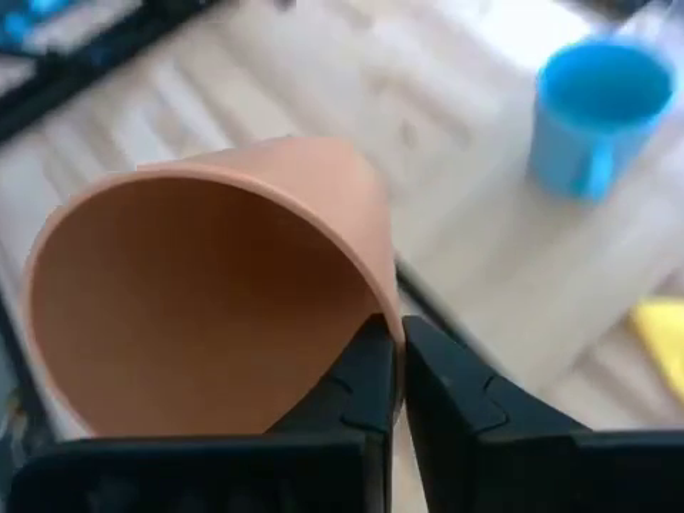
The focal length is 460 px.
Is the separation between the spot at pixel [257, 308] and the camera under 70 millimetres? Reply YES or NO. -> NO
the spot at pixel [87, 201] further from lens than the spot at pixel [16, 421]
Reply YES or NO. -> NO
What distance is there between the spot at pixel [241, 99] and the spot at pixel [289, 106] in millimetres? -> 67
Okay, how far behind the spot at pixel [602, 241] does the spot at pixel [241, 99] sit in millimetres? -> 214
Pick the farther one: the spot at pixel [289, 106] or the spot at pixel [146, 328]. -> spot at pixel [289, 106]
